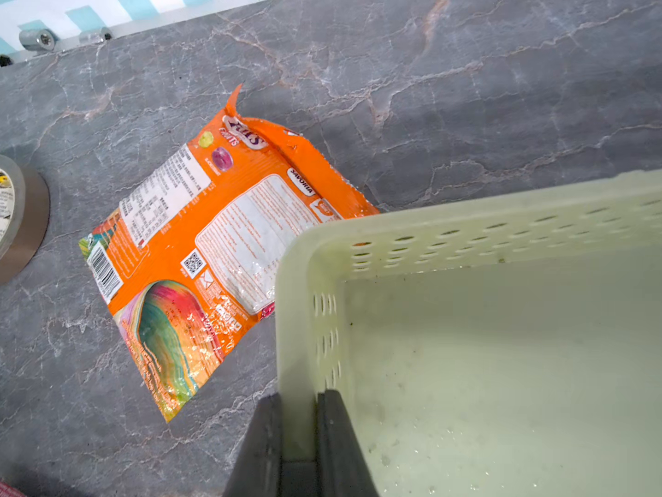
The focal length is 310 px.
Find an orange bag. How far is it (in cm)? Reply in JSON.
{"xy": [184, 254], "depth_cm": 17.9}
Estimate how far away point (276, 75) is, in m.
0.23
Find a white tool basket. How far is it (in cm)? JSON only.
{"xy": [525, 332], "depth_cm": 15.5}
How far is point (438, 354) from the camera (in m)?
0.16
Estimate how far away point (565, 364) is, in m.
0.15
